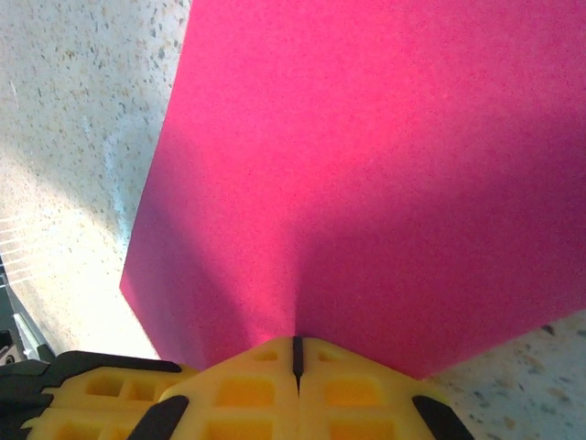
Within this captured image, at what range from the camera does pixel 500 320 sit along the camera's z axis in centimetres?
6.1

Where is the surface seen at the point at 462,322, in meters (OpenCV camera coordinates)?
(0.031, 0.018, 0.066)

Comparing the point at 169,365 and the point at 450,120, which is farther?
the point at 169,365

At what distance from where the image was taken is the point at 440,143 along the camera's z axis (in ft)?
0.196

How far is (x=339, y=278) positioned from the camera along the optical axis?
0.268ft

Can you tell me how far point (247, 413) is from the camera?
5.7cm

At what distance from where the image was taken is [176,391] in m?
0.064

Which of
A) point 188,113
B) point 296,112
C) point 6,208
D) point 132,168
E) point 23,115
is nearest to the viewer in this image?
point 296,112

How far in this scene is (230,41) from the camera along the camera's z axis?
88 millimetres

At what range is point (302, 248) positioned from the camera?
8.7 centimetres

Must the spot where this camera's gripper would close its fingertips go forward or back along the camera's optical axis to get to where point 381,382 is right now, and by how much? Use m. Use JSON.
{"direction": "back", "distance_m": 0.026}

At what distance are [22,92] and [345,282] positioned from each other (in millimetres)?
255

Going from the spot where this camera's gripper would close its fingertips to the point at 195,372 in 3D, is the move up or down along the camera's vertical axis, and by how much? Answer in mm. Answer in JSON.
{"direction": "down", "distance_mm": 18}

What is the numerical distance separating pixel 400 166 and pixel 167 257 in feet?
0.351

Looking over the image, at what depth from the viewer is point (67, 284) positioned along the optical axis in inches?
11.16

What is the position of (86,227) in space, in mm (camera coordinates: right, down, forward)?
(-123, 2, 211)

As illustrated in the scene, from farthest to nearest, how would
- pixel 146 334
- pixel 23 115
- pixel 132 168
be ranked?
pixel 23 115
pixel 146 334
pixel 132 168

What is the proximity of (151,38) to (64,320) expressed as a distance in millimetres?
314

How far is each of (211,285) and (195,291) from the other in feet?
0.045

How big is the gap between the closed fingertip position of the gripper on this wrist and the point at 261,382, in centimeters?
2.5

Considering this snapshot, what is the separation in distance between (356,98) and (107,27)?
112 mm

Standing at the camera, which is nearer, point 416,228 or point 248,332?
point 416,228

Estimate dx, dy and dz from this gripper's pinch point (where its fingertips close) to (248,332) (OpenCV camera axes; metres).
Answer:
(-0.016, 0.000, 0.021)

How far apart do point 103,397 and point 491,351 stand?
104 millimetres

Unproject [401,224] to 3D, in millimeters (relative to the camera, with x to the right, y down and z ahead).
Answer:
(20, 0, 68)

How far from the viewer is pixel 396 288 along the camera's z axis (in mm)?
73

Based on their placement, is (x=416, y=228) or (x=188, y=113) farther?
(x=188, y=113)
